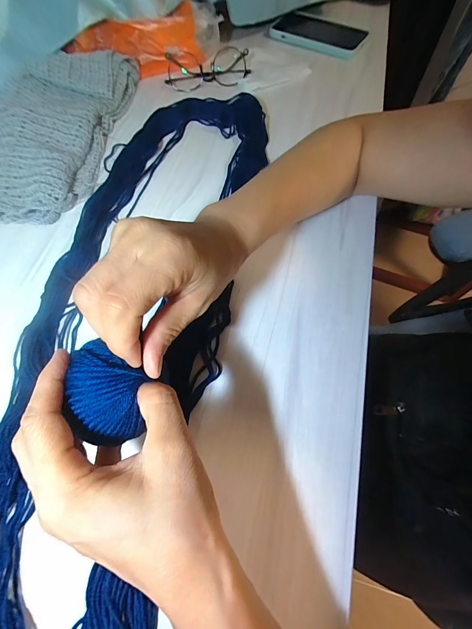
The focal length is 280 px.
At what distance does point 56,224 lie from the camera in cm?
33.7

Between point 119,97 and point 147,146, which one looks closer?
point 147,146

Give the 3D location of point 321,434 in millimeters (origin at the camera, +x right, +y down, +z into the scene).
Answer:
(69, 97, 228)

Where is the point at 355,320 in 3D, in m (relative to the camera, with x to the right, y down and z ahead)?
(0.116, 0.006, 0.274)

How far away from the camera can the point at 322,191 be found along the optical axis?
10.76 inches

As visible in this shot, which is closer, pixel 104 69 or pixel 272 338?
pixel 272 338

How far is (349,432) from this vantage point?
0.230 metres

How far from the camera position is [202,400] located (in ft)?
0.801

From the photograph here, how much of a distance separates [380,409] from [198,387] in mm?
254

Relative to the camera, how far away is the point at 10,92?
385 mm

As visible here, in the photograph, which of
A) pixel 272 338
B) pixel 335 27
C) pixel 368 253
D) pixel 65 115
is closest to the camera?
pixel 272 338

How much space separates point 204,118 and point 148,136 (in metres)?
0.085

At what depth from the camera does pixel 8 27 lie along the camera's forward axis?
0.401 m

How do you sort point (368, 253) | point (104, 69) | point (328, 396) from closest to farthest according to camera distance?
point (328, 396)
point (368, 253)
point (104, 69)

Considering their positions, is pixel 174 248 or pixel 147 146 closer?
pixel 174 248

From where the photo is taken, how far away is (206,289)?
0.167 meters

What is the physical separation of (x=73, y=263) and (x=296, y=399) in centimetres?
26.0

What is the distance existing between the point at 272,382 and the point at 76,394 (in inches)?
6.15

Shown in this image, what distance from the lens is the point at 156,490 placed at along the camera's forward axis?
125 mm

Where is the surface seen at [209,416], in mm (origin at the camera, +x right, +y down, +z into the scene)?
(-22, 86, 238)

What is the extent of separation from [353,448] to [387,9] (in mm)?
770

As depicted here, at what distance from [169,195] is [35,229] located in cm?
16.2

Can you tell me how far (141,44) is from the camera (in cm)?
44.5
